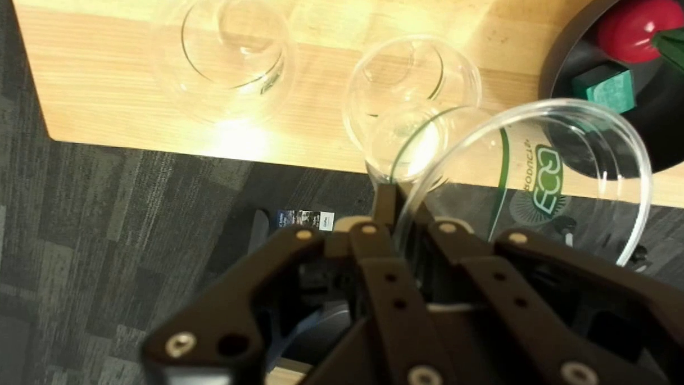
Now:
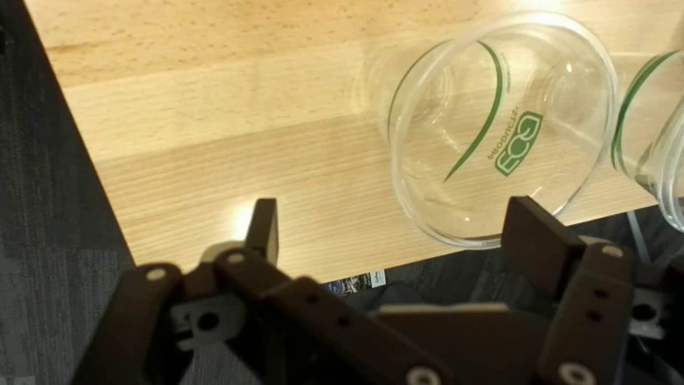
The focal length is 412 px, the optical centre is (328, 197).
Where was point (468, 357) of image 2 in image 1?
on the gripper
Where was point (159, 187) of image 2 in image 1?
[60, 38]
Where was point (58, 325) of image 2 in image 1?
[35, 168]
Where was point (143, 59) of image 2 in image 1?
out of view
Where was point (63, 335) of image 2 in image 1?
[38, 179]
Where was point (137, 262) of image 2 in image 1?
[38, 88]
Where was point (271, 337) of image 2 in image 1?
on the gripper
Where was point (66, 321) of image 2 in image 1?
[42, 167]
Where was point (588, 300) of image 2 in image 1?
on the gripper
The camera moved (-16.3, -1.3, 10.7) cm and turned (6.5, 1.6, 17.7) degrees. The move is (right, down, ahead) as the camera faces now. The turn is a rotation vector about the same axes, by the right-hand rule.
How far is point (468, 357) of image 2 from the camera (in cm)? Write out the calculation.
Same point in image 1: it moves with the camera, so can't triangulate
Estimated depth ≈ 8.1 cm
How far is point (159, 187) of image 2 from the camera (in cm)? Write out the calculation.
Same point in image 1: (60, 38)
Lens distortion: small
With the camera's turn undone = (60, 38) rotated by (-6.5, -1.6, -17.7) degrees = (22, 175)
Disparity in x = 22 - 159 = -137 px
Pixels from centre = 22 - 328 = -306 px
Depth = (focal length * move right - pixels from centre * move ahead) / disparity = (412 * (-16.3) - (-306) * 10.7) / (-137) = (-6715.6 - (-3274.2)) / (-137) = -3441.4 / (-137) = 25.1 cm
